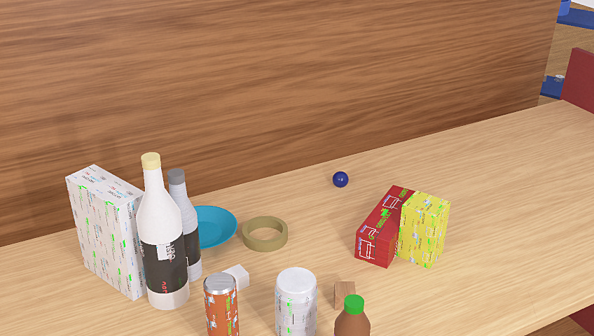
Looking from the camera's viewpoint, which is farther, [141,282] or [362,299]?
[141,282]

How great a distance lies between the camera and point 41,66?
4.068ft

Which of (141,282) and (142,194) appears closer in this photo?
(142,194)

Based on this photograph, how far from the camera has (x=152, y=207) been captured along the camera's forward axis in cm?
101.1

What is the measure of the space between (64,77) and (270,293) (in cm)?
62.2

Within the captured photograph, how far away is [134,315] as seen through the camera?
1.099 meters

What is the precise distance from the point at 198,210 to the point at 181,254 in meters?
0.284

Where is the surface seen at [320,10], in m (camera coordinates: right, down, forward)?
(0.057, -0.385, 1.483)

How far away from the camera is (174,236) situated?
104.1cm

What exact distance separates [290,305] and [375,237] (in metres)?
0.272

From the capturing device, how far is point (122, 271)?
3.640ft

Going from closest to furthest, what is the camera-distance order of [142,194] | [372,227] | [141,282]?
[142,194] → [141,282] → [372,227]

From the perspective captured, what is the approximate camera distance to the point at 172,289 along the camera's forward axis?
3.578 ft

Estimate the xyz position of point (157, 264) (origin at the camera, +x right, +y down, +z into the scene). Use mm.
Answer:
(-241, 167, 1056)

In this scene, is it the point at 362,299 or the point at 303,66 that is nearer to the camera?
the point at 362,299

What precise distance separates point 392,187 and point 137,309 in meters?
0.592

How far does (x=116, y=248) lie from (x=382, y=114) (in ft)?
2.985

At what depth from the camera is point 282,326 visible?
1.026m

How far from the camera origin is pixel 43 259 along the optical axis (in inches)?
48.54

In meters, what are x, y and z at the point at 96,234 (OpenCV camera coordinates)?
(-0.368, 0.123, 1.118)

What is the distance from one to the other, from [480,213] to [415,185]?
0.174m

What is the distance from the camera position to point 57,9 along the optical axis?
3.949 ft

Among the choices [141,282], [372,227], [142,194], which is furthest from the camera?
[372,227]
